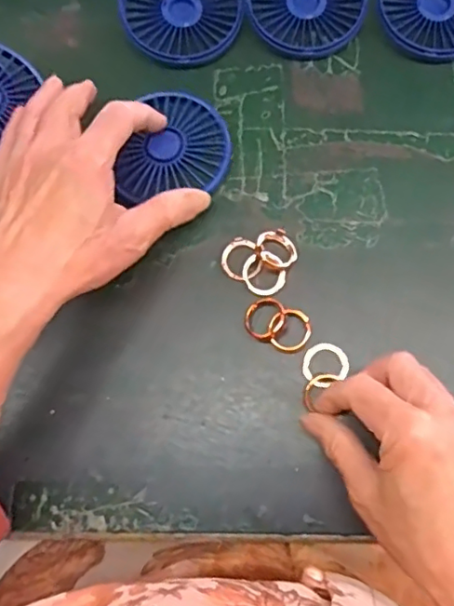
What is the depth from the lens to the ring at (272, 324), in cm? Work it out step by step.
Edges: (264, 298), (264, 342)
Actual span across the line of sight ~ 2.9 cm
Span in pixels = 342 - 298 = 44 px
Focal length ~ 570 px
Distance from the camera = focal length * actual span / span in pixels = 570 * 2.9 / 44 = 37.6 cm
